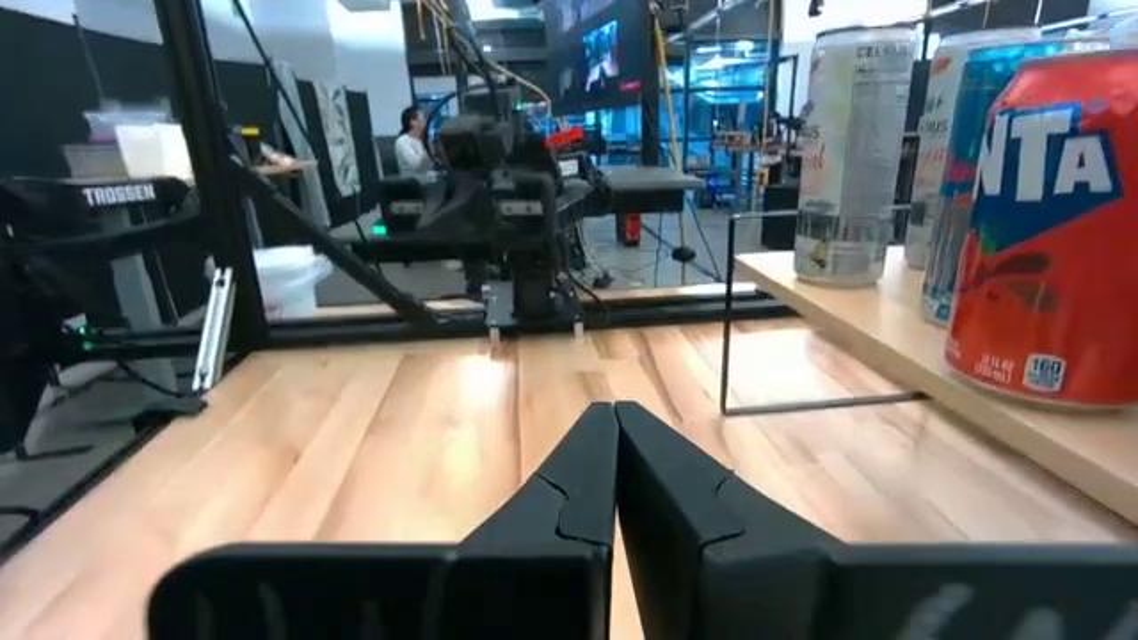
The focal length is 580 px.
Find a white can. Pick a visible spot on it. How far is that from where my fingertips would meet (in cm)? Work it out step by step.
Where the fingertips would meet: pixel (619, 422), depth ≈ 10.9 cm
White can: pixel (856, 107), depth ≈ 34.6 cm
Forward = object depth − fingertip depth = 34.6 − 10.9 = 23.7 cm
Right of the fingertips ≈ 16.6 cm
Down from the fingertips ≈ -15.0 cm
Total distance = √(forward² + right² + down²) = √(23.7² + 16.6² + (-15.0)²) = 32.6 cm
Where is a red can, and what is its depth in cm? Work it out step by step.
Pixel: (1044, 317)
Edges: (1041, 61), (1041, 400)
Size in pixels = 400 − 61 = 339 px
Real size ≈ 11.7 cm
Distance = focal length × real size ÷ size in pixels = 580 × 11.7 ÷ 339 = 20.0 cm
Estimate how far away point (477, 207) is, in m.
0.56
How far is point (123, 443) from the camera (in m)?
0.52
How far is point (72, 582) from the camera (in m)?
0.35
